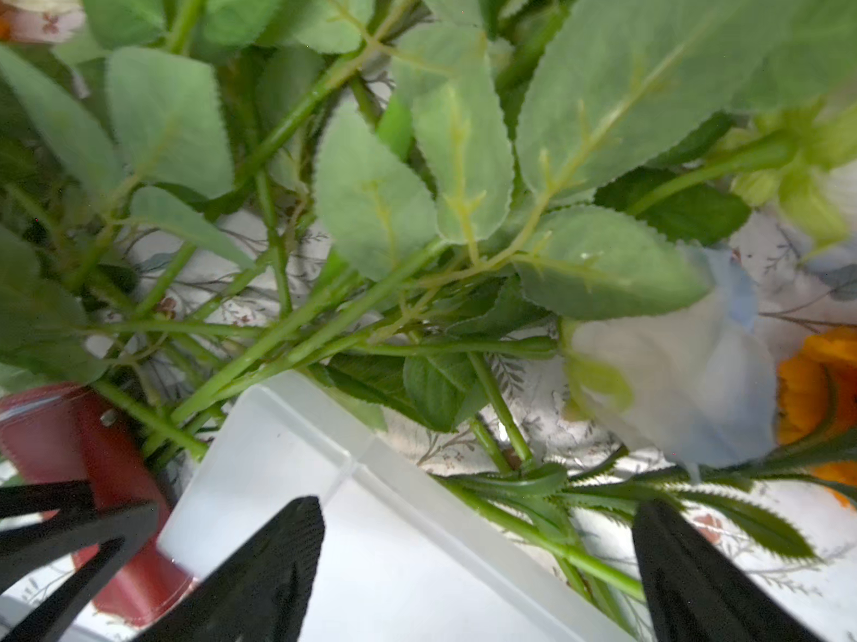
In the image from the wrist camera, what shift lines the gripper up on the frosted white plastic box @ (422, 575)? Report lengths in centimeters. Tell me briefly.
Needs 2.0 cm left and 3.8 cm down to point at the frosted white plastic box @ (422, 575).
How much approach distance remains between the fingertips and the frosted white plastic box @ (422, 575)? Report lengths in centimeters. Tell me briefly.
Looks like 0.8 cm.
